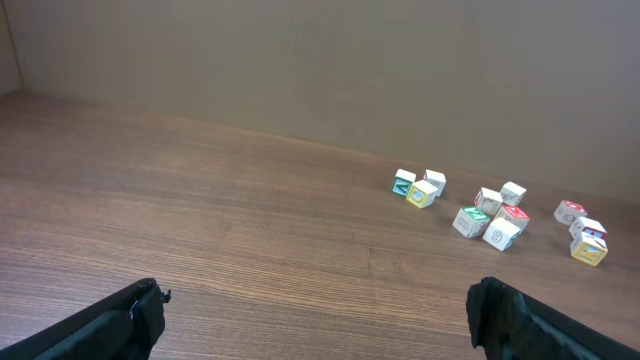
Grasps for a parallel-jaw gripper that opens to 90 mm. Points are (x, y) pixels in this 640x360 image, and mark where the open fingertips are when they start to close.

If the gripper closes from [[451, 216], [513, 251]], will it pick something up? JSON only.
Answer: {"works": true}

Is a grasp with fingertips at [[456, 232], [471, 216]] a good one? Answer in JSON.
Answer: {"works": true}

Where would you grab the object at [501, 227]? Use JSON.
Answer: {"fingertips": [[451, 218], [516, 247]]}

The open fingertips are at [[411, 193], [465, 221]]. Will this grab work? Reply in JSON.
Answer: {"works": false, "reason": "finger_hits_object"}

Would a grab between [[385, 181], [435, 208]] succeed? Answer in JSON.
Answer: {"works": true}

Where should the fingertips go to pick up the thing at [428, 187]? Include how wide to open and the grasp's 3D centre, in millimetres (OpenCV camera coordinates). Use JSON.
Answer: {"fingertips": [[387, 181], [438, 204]], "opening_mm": 87, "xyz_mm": [143, 18, 512]}

